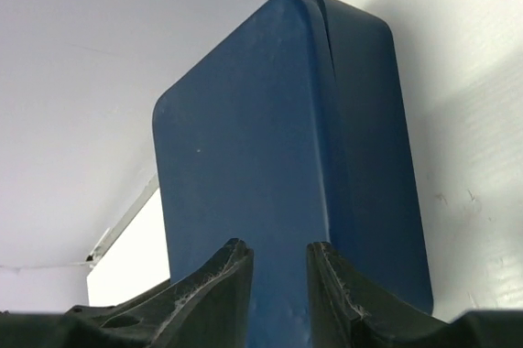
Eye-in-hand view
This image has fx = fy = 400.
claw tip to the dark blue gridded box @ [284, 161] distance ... 0.057 meters
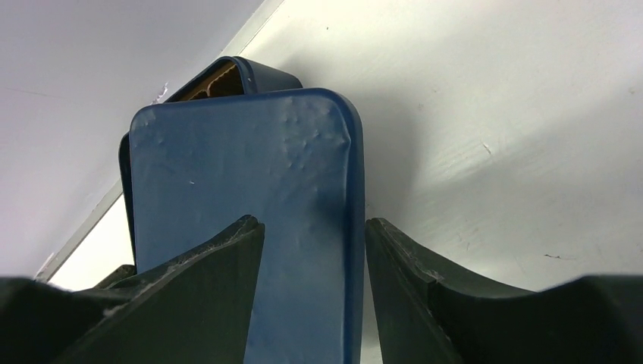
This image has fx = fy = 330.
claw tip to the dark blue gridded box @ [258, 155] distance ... 0.060 meters
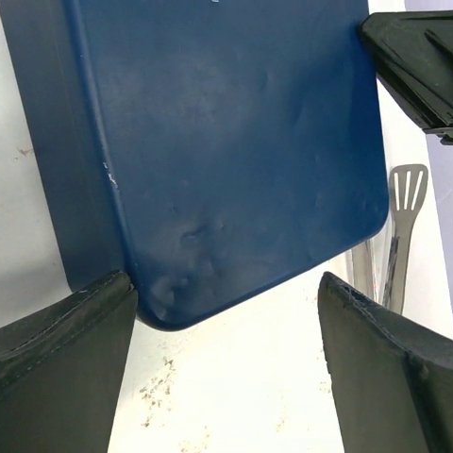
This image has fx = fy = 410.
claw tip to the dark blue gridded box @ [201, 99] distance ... 0.073 meters
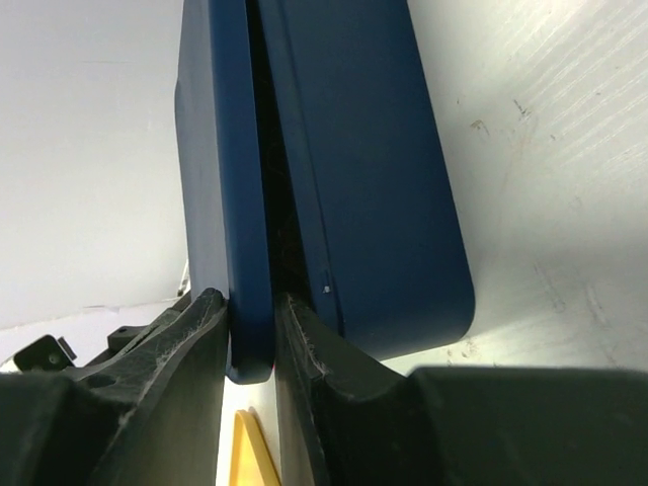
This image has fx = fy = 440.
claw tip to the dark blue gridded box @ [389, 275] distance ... 0.046 meters
